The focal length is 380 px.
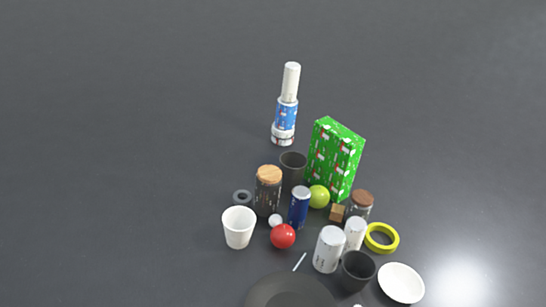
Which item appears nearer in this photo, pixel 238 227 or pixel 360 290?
pixel 360 290

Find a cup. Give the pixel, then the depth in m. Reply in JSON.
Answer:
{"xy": [357, 268], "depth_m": 1.010}

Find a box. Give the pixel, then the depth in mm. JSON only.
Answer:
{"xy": [333, 158], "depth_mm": 1156}

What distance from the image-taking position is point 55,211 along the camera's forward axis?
3.556 ft

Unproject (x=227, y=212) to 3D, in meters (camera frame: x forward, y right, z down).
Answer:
(1.036, -0.123, 0.160)

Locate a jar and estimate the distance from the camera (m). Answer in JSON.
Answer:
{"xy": [359, 204], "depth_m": 1.090}

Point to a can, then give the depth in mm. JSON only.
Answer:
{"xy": [285, 114], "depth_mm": 1351}

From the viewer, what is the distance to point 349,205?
44.06 inches

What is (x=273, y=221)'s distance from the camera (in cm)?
109.4

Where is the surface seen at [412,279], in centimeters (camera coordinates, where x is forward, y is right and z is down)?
(100.7, 36.7, 33.1)

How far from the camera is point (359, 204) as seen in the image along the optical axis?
3.571 feet

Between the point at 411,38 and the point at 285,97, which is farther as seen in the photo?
the point at 411,38

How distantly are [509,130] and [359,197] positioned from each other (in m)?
1.02

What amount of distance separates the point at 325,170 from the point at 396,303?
430 mm

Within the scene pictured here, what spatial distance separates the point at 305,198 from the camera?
1.04 meters

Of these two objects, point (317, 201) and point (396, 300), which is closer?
point (396, 300)

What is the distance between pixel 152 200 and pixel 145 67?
904 mm

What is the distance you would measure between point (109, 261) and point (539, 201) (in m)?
1.40

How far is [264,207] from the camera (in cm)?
111.4

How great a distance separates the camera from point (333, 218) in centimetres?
115.8

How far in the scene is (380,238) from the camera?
1.13 m
